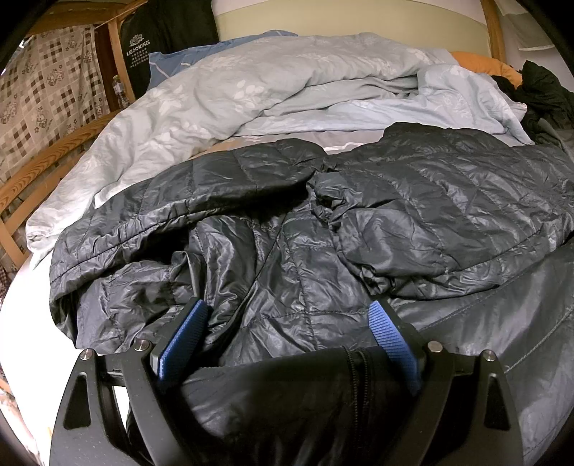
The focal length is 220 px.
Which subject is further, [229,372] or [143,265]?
[143,265]

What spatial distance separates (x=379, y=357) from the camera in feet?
0.237

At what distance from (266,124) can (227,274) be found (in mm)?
439

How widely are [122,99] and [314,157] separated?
118.9 cm

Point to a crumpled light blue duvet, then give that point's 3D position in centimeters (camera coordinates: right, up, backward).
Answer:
[269,82], at (-3.9, 38.0, -43.5)

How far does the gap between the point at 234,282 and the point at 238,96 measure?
498 millimetres

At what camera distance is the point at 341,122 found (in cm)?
40.8

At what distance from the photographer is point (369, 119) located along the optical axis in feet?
1.296

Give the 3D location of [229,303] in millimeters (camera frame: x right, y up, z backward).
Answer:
(-31, -35, -115)

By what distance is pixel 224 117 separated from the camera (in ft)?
1.481

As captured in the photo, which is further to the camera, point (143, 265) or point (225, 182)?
point (225, 182)

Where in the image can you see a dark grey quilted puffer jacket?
[431,201]

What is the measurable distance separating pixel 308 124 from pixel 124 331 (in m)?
0.470

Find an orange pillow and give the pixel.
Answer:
[484, 63]

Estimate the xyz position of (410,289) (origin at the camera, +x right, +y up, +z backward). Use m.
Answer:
(0.073, -0.029, -0.111)

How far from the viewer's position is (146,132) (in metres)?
0.440

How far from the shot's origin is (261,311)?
0.115 meters

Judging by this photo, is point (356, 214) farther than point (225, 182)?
No

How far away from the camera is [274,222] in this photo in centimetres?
16.5

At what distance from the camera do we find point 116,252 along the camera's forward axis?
12.1 cm
